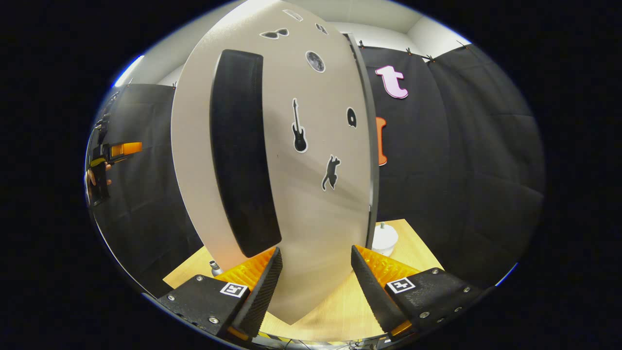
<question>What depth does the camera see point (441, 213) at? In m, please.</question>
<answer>Approx. 0.267 meters</answer>
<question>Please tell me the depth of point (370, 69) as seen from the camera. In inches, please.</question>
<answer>Approx. 8.6 inches</answer>
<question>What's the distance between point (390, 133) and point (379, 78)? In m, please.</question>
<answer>Approx. 0.130 meters</answer>
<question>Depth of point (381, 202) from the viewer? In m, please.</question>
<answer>Approx. 0.289 meters</answer>
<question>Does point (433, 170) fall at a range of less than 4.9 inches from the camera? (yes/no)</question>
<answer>No</answer>
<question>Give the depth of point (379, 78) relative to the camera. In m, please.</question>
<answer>Approx. 0.224 meters</answer>
